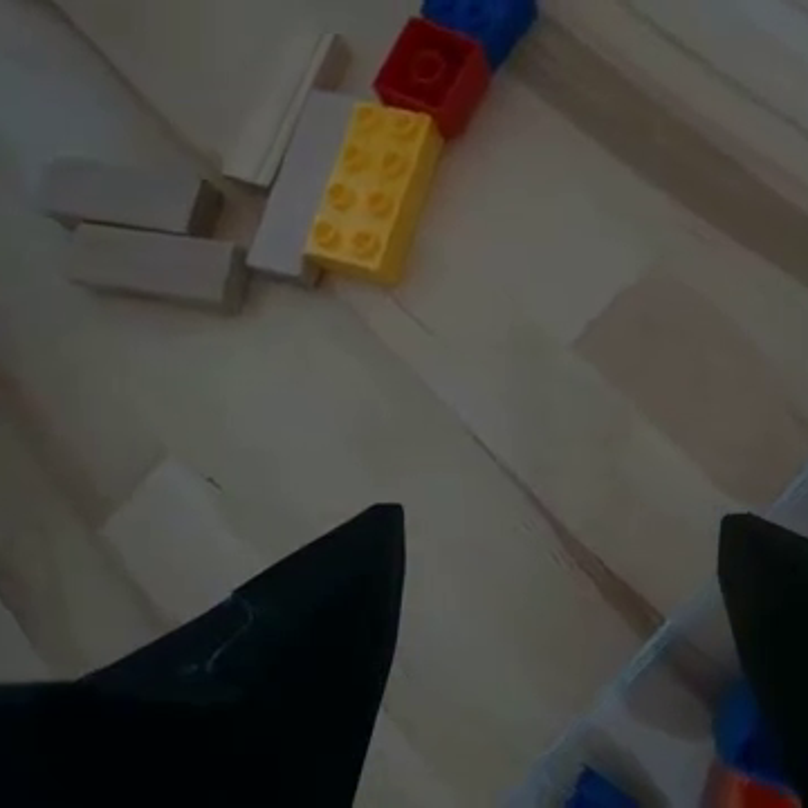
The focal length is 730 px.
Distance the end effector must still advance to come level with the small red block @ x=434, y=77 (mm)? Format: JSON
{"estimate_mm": 202}

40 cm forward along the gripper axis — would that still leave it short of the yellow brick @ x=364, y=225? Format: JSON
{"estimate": false}

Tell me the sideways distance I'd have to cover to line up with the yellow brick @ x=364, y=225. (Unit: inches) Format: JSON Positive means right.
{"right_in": -2.4}

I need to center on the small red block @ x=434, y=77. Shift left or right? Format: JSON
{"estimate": "left"}

